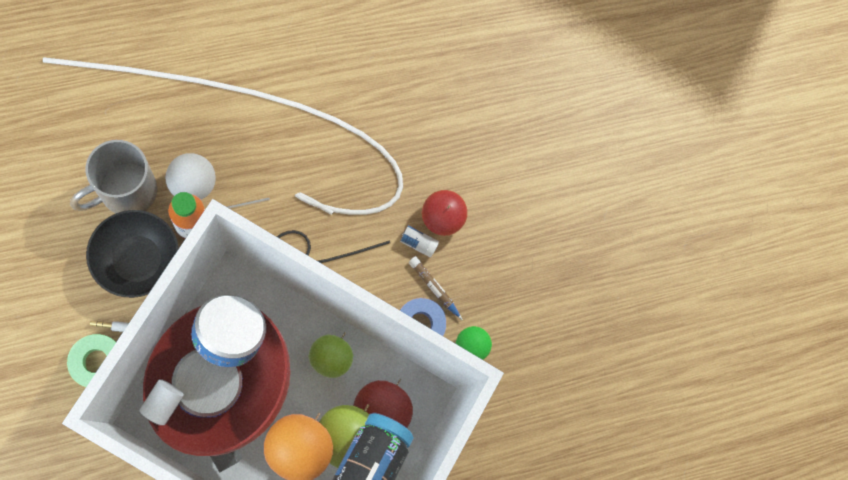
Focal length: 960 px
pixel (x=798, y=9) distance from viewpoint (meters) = 1.55
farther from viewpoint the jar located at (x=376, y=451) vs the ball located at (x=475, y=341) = ball
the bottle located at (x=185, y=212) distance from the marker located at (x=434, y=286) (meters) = 0.36
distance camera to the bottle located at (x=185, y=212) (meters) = 1.21
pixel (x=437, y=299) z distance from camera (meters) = 1.36
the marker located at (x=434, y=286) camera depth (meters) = 1.35
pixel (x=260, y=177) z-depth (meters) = 1.36
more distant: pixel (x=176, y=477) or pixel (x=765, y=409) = pixel (x=765, y=409)
